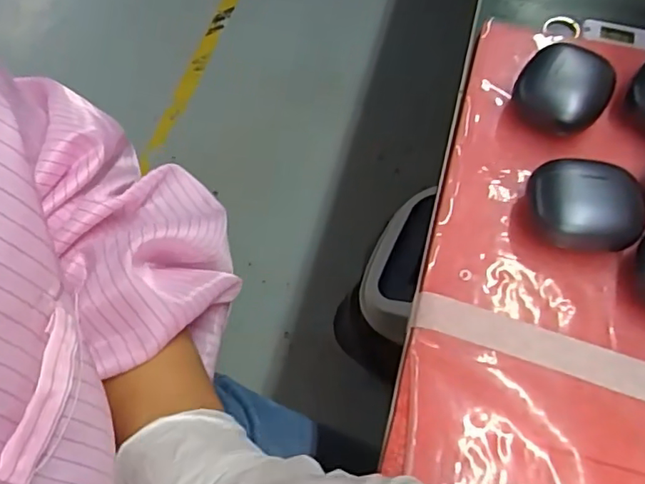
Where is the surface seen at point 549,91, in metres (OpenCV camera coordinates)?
(0.128, -0.085, 0.313)

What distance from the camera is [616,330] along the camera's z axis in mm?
278

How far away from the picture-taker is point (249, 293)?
1.113 meters

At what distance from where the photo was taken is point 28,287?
14.1 centimetres

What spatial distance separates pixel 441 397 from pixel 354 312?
0.522 m

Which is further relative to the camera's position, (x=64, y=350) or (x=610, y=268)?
(x=610, y=268)

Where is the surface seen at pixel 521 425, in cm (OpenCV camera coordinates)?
(9.2, 8.4, 25.6)

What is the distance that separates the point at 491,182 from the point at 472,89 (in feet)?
0.248

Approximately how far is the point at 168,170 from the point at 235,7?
1359 millimetres

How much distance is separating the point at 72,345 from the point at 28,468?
0.105ft

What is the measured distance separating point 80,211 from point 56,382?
0.371ft

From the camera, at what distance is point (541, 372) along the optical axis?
26.6 cm

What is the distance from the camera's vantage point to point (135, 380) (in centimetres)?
21.3

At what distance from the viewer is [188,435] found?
0.640ft

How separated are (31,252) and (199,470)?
92mm

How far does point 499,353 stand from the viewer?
0.272 meters

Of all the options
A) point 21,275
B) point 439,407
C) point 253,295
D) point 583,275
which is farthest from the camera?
point 253,295

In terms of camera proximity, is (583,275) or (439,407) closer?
(439,407)

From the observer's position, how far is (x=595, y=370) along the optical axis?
0.266 meters

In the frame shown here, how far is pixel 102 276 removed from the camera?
0.218 m

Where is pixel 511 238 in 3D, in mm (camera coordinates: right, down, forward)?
(101, -2, 298)

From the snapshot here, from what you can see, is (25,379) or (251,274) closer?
(25,379)

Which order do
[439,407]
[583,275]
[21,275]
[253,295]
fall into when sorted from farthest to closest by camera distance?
[253,295] → [583,275] → [439,407] → [21,275]
